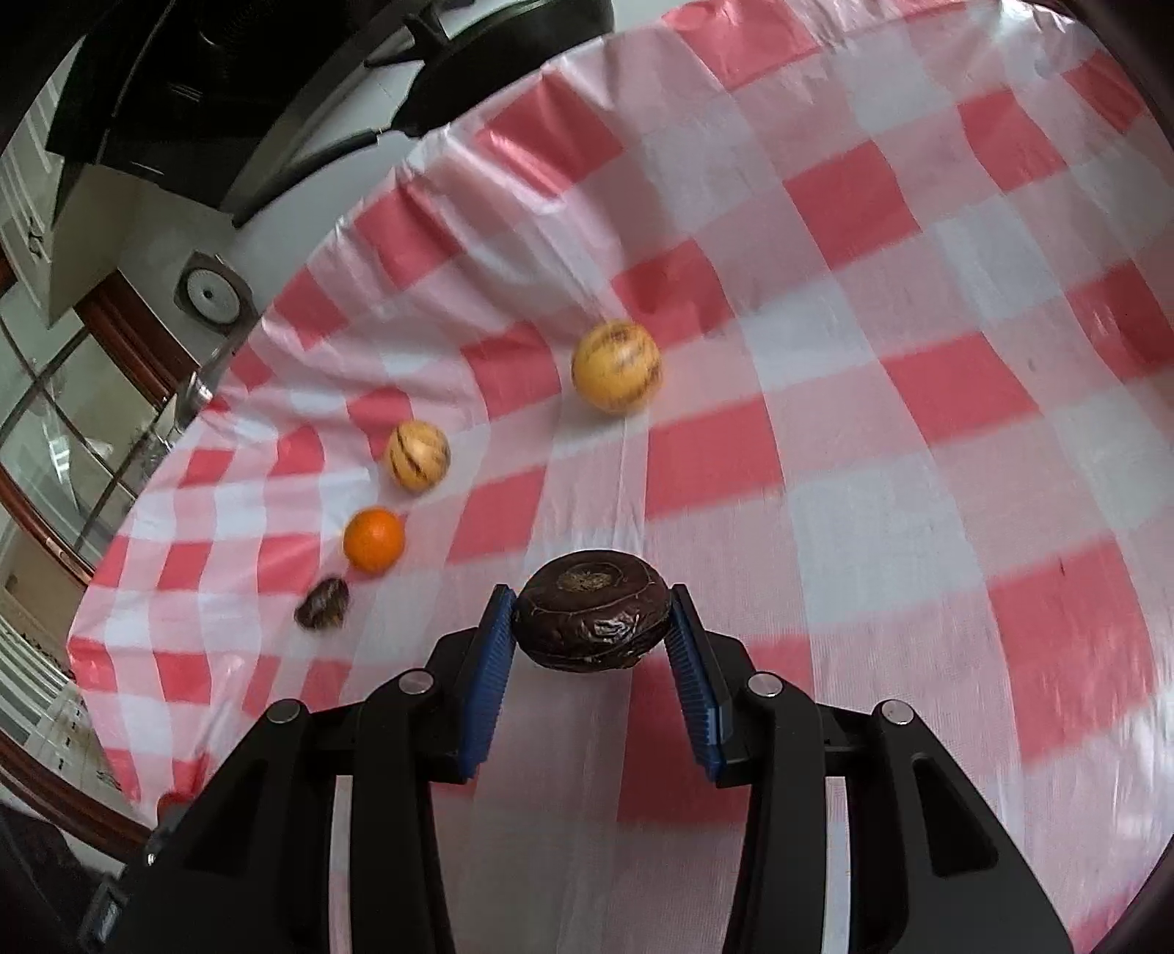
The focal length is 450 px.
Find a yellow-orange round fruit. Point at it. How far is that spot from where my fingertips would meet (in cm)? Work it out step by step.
Where the fingertips would meet: pixel (591, 612), depth: about 12.9 cm
Yellow-orange round fruit: pixel (617, 356), depth: about 20.0 cm
Ahead = object depth - fingertip depth = 20.0 - 12.9 = 7.1 cm
Right of the fingertips: about 1.2 cm
Down from the fingertips: about -9.6 cm
Distance = sqrt(ahead^2 + right^2 + down^2) = sqrt(7.1^2 + 1.2^2 + (-9.6)^2) = 12.0 cm
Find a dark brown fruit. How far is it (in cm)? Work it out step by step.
Location: (593, 610)
Opposite edges: (513, 611), (669, 611)
Apparent size = 669 - 513 = 156 px
Real size: about 3.8 cm
Distance from the camera = focal length * real size / apparent size = 450 * 3.8 / 156 = 11.0 cm
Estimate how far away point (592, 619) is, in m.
0.101
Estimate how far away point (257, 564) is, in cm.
29.3
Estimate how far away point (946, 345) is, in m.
0.143
